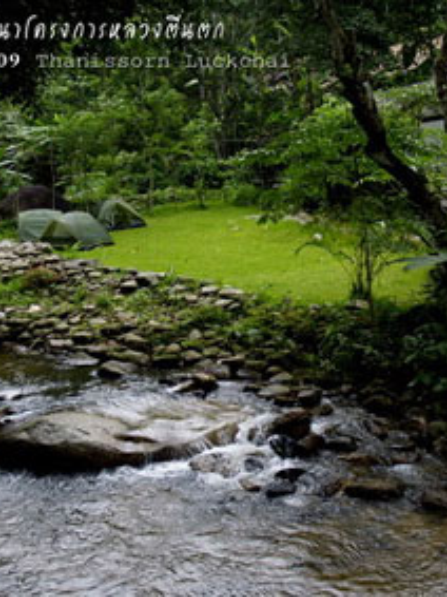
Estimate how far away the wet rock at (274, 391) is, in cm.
703.9
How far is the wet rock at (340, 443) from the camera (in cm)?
582.0
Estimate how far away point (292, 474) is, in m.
5.344
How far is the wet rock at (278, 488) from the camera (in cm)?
510.9
